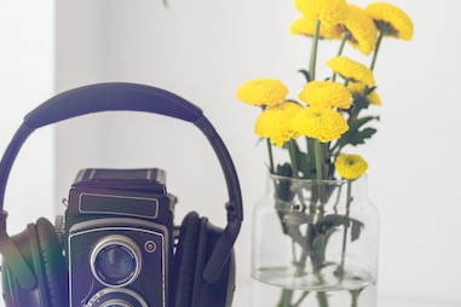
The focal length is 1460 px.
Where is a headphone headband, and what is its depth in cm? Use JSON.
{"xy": [104, 104], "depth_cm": 102.8}
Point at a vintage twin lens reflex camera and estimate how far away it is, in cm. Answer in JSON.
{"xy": [120, 271], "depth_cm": 101.7}
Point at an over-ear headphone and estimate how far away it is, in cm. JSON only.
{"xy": [46, 249], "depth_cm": 102.3}
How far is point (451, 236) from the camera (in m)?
1.279
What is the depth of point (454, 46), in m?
1.266
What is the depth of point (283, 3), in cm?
132.2
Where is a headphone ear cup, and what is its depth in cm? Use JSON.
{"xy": [184, 278], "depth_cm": 102.6}
